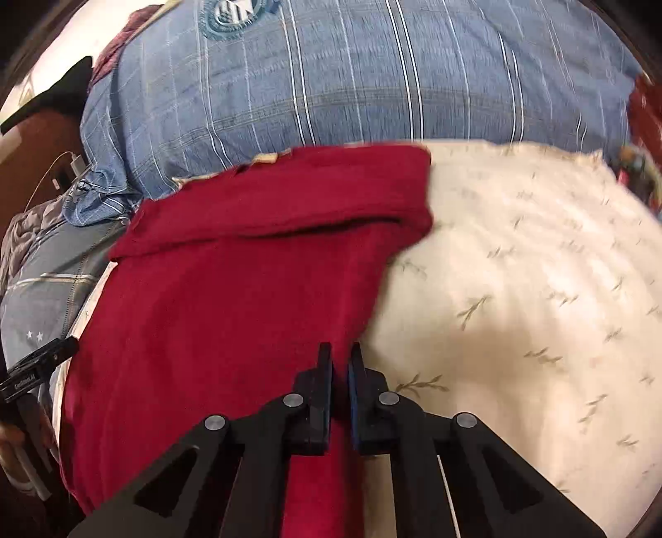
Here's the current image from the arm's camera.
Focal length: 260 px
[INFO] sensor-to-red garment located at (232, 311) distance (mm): 150
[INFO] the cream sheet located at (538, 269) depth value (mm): 132
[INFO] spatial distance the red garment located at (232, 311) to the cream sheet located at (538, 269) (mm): 205
